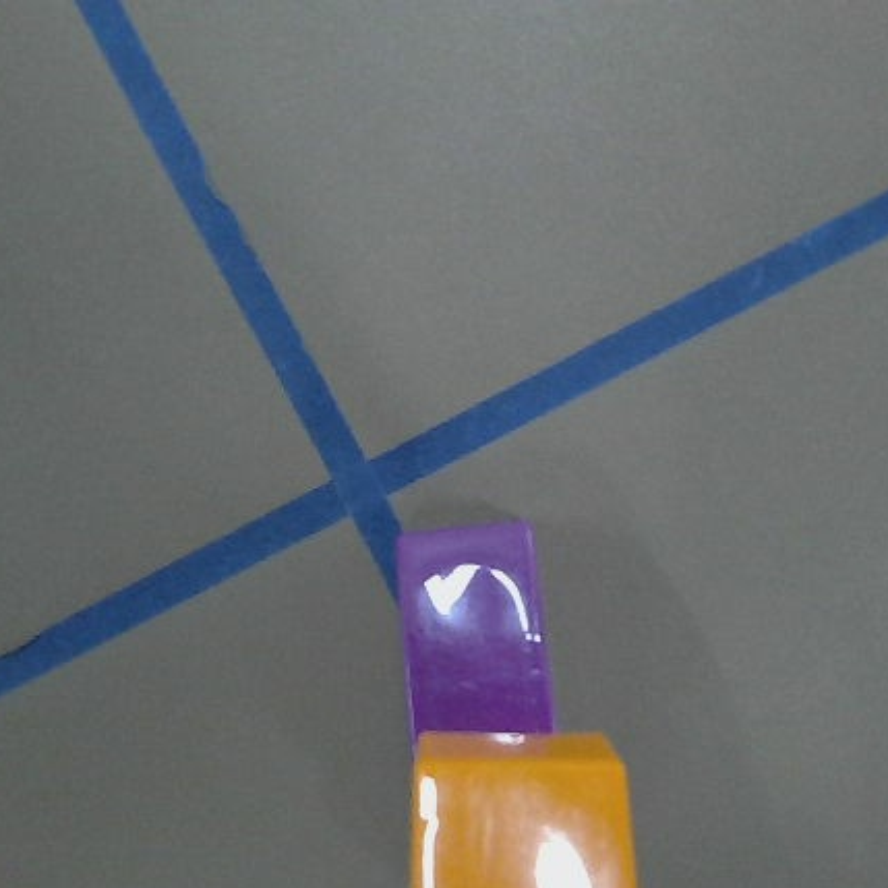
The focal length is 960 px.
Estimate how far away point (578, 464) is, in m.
0.23
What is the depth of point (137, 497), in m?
0.24
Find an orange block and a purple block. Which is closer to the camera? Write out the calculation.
Orange block: pixel (520, 857), depth ~ 14.0 cm
Purple block: pixel (472, 650), depth ~ 20.8 cm
Compare the depths: 14.0 < 20.8
Answer: orange block
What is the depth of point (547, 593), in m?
0.23
